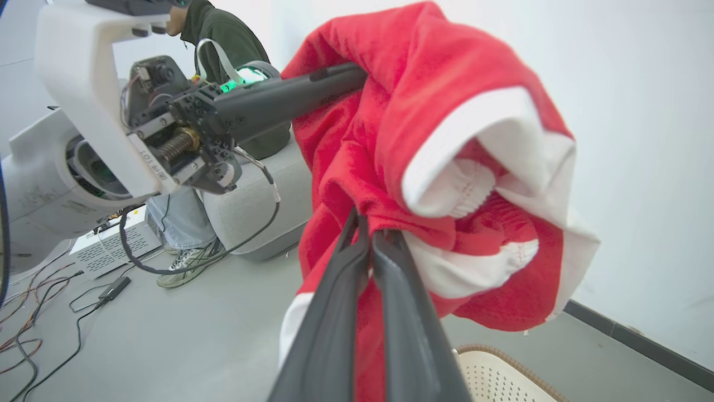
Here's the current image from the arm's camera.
The person located at column 184, row 223 and point column 166, row 290: distance? Use meters. 0.295 metres
Work out how far the person located at column 184, row 223 is from the camera's viewpoint. Use meters. 1.025 metres
For this image, determine the depth of point column 647, row 44. Use meters. 0.348 metres
camera distance: point column 631, row 124 less than point column 530, row 28? True or false? True
Give the range difference of point column 116, row 253 relative to point column 644, row 37. Use meters. 0.850 metres
Depth estimate for point column 568, row 34, please. Use meters. 0.426 metres
Estimate how far from the lens point column 166, row 290 is. Use meters. 1.067 metres
